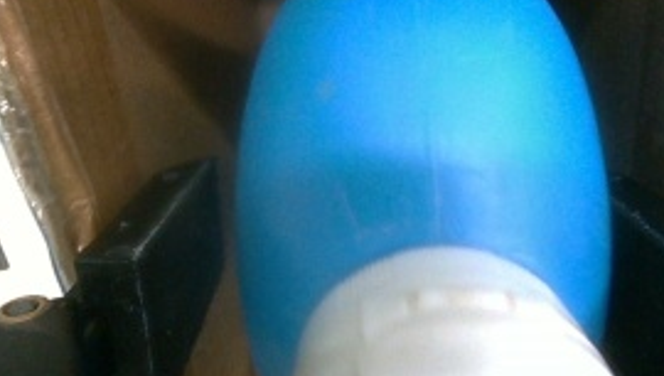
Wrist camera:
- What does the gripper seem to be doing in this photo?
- It seems to be reaching around a bottle to grasp it.
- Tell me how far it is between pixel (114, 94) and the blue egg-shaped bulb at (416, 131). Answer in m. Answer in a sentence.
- The distance is about 0.055m.
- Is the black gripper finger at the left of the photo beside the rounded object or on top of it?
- Beside
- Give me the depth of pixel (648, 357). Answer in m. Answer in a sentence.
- That's 0.072m.
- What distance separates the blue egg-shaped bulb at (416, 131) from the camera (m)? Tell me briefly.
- Approximately 0.062m.
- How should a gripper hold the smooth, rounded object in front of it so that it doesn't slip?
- Grip both sides firmly but gently
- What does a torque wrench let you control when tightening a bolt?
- How tightly it is turned
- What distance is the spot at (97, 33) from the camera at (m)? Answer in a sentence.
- The depth is 0.087m.
